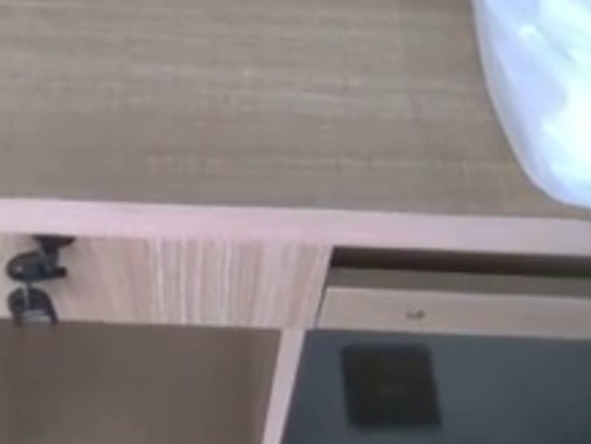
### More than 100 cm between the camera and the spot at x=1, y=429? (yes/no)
No

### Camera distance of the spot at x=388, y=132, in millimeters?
422 mm

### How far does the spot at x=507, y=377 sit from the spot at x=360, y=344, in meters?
0.179 m

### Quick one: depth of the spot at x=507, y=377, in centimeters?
111.2 cm

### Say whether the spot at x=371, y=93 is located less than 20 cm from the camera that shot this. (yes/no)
No

